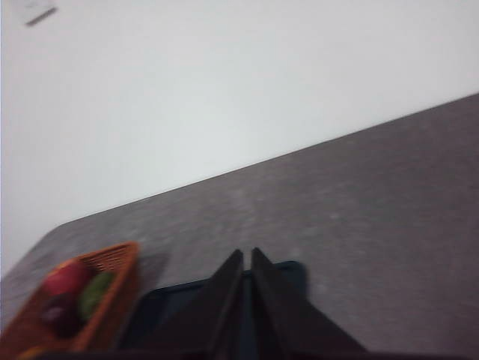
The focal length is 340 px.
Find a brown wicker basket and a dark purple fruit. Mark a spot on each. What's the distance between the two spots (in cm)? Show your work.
Brown wicker basket: at (25, 333), depth ≈ 52.0 cm
Dark purple fruit: at (58, 314), depth ≈ 49.6 cm
Difference in the image plane ≈ 7.7 cm
Depth difference = 52.0 - 49.6 = 2.4 cm
Straight-line distance = √(difference in the image plane² + depth difference²) = √(7.7² + 2.4²) = 8.1 cm
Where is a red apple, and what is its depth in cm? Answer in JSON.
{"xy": [70, 277], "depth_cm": 55.8}
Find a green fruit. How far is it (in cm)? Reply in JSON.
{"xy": [90, 298], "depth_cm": 50.1}
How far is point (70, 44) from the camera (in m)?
0.74
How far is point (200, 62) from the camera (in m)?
0.72
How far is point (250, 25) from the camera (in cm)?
66.6
